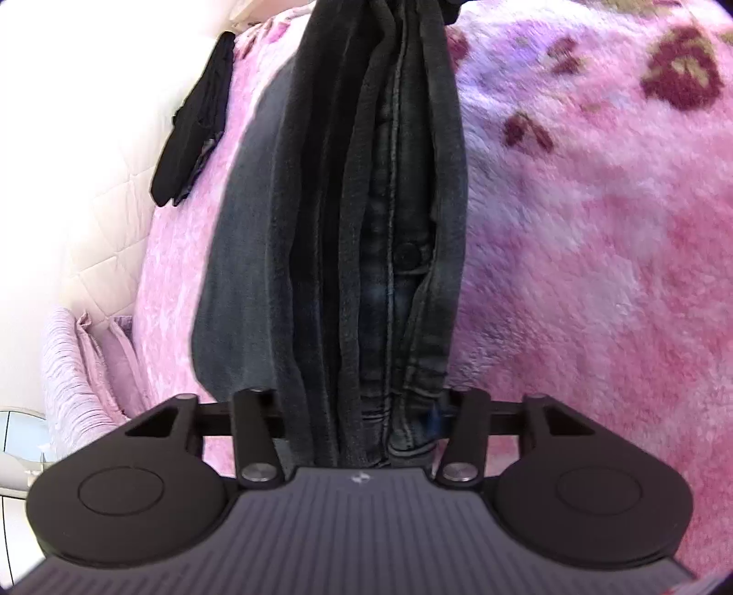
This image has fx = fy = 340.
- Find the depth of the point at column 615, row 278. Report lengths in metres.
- 0.104 metres
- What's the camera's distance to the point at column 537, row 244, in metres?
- 0.129 metres
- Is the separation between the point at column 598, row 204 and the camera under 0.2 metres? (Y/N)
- Y
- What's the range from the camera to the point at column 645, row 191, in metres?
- 0.095 metres
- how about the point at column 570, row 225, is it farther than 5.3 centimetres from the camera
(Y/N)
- Y
